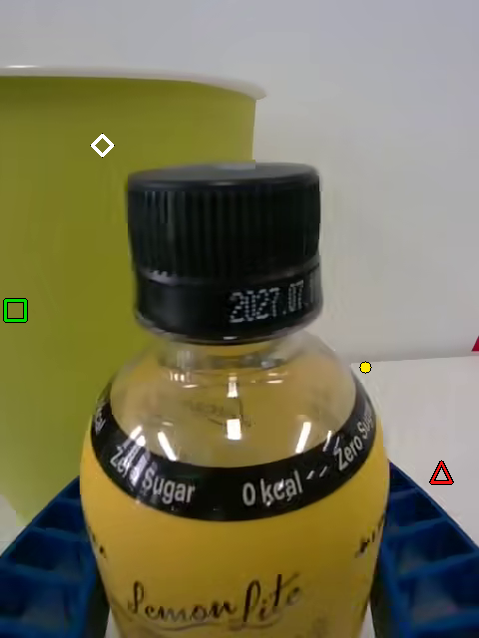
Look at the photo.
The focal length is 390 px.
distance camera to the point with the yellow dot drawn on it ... 37.9 centimeters.
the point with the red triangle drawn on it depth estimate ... 26.3 centimeters.
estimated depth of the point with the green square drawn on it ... 14.4 centimeters.
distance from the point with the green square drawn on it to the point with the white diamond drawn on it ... 6.9 centimeters.
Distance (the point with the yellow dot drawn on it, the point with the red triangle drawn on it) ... 13.0 centimeters.
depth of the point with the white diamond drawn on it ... 12.2 centimeters.
